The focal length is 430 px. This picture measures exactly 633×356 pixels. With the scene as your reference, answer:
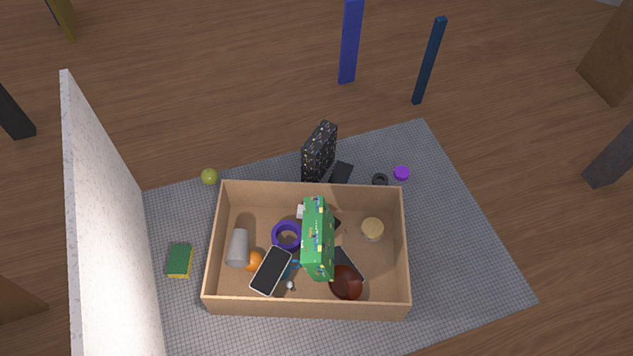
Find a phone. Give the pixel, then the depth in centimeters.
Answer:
[270,270], 133.0 centimeters

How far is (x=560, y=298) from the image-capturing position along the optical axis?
2.167 metres

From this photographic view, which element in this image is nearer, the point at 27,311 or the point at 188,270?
the point at 188,270

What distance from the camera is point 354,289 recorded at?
1400mm

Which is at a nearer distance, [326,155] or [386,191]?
[386,191]

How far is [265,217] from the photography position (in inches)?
61.18

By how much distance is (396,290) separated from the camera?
1.416m

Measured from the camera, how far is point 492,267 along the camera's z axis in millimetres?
1472

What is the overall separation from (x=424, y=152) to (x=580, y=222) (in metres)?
1.283

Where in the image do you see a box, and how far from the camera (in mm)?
(318, 239), 1201 mm

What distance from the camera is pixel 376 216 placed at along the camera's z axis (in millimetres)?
1566

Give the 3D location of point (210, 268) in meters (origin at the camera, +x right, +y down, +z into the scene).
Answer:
(-0.318, 0.272, 1.294)

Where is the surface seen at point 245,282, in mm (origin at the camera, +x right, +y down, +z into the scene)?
(-233, 343, 1421)

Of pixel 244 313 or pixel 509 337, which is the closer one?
pixel 244 313

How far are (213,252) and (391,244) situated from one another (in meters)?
0.605

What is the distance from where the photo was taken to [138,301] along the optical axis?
3.820 ft

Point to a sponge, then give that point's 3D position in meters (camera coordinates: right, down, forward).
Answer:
(180, 261), at (-0.445, 0.274, 1.414)

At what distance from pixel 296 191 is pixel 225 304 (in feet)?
1.427

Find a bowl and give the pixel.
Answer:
(345, 283)

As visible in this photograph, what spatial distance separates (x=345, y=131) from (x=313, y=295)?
149.8 cm

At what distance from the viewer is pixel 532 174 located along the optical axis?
2577mm
